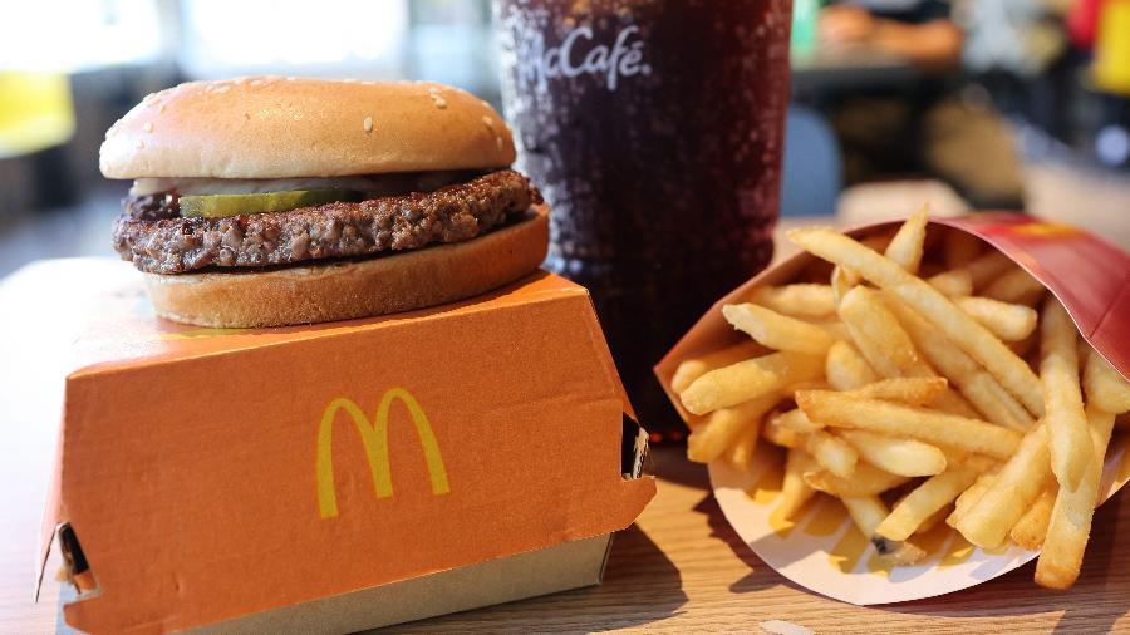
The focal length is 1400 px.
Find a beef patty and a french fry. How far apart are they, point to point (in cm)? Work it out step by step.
Beef patty: at (318, 226), depth ~ 32.2 cm
French fry: at (929, 309), depth ~ 34.1 cm
Offset in the image plane ~ 14.6 cm
Depth offset = 34.1 - 32.2 = 1.9 cm
Straight-line distance = sqrt(offset in the image plane**2 + depth offset**2) = sqrt(14.6**2 + 1.9**2) = 14.7 cm
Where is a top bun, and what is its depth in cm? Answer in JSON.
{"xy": [303, 129], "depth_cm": 32.5}
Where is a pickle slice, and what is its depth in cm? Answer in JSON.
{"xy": [258, 202], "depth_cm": 33.4}
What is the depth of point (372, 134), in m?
0.33
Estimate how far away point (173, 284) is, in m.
0.33
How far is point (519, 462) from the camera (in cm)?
32.6
